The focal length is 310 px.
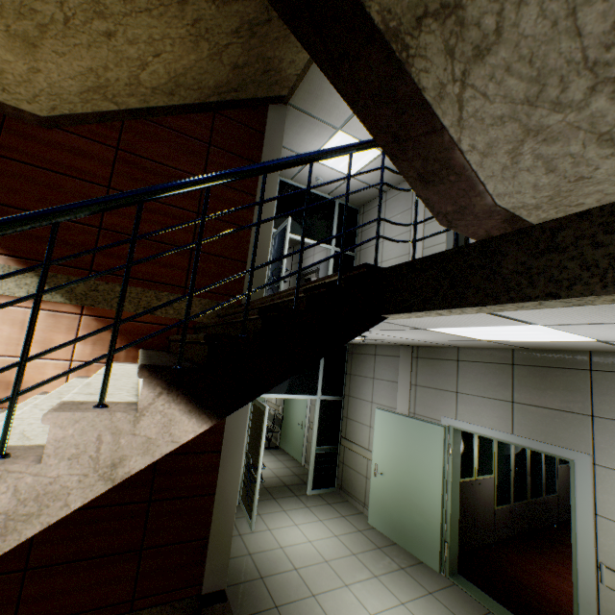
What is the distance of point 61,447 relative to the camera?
3.61 ft

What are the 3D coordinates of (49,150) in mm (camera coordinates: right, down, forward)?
(-2814, -1713, 3354)

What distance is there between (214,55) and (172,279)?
2514mm

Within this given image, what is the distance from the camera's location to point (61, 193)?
11.1ft

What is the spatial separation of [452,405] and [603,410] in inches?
71.7

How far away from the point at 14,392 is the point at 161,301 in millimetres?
2726

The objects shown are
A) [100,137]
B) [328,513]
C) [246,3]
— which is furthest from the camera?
[328,513]

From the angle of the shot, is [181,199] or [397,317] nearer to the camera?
[397,317]

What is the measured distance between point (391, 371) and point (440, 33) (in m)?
5.73

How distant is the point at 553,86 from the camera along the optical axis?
2.48 ft

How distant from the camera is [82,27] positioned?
2484 millimetres

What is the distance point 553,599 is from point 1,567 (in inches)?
258

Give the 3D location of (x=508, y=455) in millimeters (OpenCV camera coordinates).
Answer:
(3741, 2741, 5715)

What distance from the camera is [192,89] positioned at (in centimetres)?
368

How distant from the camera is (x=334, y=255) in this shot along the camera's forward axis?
1849mm

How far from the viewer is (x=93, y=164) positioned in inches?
139

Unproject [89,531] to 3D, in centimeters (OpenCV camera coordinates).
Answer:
(-229, 236, 324)

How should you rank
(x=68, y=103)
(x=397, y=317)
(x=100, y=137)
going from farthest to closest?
(x=100, y=137) → (x=68, y=103) → (x=397, y=317)

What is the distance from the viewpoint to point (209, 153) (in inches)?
165

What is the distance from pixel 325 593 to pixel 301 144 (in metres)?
6.93

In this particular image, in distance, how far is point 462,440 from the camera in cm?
515

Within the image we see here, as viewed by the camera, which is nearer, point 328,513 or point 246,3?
point 246,3

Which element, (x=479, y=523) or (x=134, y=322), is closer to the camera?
(x=134, y=322)
